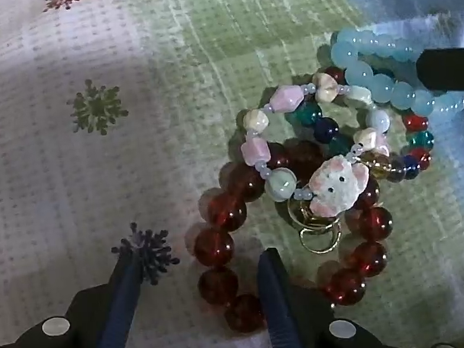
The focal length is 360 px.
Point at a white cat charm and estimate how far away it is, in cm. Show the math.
Position in the image: (336, 188)
Endpoints: (316, 216), (351, 161)
Size in the image = √((351 - 316)² + (216 - 161)²) = 65 px
True size ≈ 2.2 cm
Distance = focal length · true size / size in the image = 360 · 2.2 / 65 = 12.2 cm
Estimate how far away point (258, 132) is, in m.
0.131
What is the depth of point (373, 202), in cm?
12.6
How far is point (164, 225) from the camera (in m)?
0.123
